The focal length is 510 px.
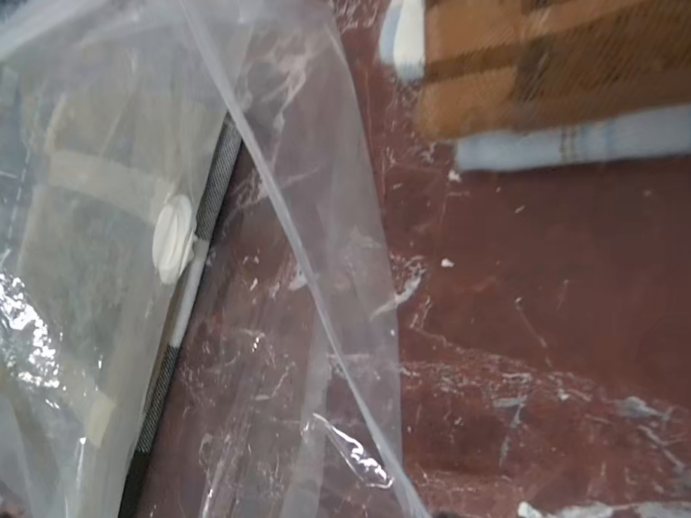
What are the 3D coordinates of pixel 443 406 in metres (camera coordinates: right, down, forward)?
(0.041, 0.063, 0.253)

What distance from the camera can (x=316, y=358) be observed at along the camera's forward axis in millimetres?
294

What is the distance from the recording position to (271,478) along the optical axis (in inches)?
11.66

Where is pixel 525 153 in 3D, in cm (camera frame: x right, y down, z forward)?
(7.0, -4.1, 23.3)

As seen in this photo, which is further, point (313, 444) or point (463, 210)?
point (313, 444)

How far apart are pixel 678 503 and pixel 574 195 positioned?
10.8 centimetres

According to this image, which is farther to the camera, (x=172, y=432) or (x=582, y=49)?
(x=172, y=432)

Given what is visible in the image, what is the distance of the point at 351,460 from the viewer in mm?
271

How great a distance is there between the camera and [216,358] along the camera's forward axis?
33.6 centimetres

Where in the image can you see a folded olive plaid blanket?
[89,245]

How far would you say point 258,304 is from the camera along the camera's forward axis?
0.324 meters

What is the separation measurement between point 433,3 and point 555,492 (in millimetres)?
192

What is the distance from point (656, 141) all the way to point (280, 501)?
0.770 ft

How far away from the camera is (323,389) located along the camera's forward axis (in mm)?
287

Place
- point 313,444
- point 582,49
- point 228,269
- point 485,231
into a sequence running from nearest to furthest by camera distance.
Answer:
point 582,49
point 485,231
point 313,444
point 228,269

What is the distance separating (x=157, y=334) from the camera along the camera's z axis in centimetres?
34.9

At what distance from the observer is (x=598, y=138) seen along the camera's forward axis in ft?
0.715
